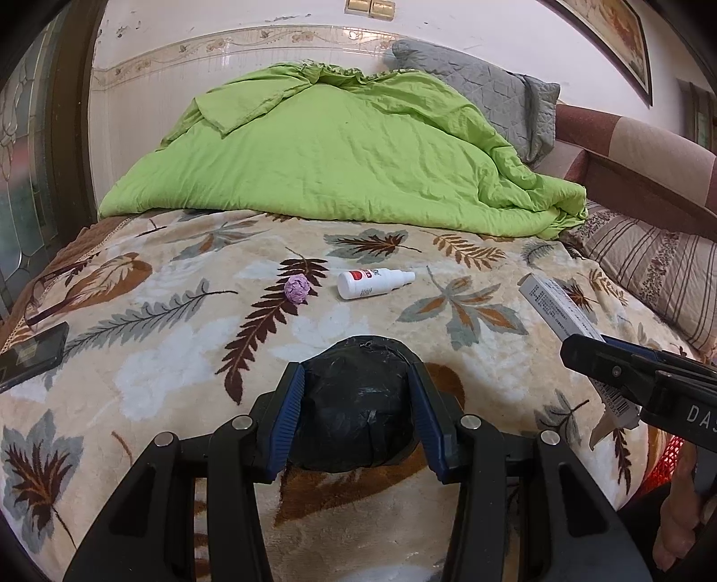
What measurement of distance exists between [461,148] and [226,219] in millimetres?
607

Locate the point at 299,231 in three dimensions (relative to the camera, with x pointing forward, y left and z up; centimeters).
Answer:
(43.7, 9.5, 10.9)

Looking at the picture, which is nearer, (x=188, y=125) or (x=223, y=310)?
(x=223, y=310)

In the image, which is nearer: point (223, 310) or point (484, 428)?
point (484, 428)

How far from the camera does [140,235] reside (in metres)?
0.373

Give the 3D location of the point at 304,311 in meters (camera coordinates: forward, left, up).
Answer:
(0.273, 0.053, -0.013)

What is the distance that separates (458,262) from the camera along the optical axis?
0.416 metres

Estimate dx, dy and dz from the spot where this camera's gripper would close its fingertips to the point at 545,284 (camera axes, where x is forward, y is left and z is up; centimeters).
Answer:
(0.8, -11.3, 4.3)

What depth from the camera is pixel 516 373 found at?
0.718 feet

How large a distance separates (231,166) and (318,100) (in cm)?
28.2

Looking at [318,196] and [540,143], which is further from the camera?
[540,143]

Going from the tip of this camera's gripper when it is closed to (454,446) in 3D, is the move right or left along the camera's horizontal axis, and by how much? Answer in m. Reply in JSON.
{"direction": "right", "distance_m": 0.028}

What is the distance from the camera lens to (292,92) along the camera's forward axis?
0.516m

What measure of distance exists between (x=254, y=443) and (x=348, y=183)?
51.9 cm

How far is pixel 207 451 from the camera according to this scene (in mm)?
63

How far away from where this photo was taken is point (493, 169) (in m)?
0.633

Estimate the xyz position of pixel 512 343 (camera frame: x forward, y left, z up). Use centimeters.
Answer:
(25.8, -16.5, -4.8)

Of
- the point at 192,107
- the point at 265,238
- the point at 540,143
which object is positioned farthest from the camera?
the point at 540,143

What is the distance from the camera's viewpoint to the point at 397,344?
12.9 cm

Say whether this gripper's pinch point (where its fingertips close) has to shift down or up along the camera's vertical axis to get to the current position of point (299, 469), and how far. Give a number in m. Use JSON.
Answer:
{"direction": "down", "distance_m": 0.065}

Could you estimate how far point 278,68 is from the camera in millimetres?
514

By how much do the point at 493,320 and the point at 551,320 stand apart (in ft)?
0.553

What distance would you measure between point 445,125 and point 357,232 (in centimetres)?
47.5

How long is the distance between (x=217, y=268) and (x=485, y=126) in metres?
0.767

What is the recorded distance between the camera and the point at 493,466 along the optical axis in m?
0.054

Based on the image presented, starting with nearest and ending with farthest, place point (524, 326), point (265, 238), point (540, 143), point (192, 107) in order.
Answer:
point (524, 326) → point (265, 238) → point (192, 107) → point (540, 143)

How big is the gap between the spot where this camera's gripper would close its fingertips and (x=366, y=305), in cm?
16.7
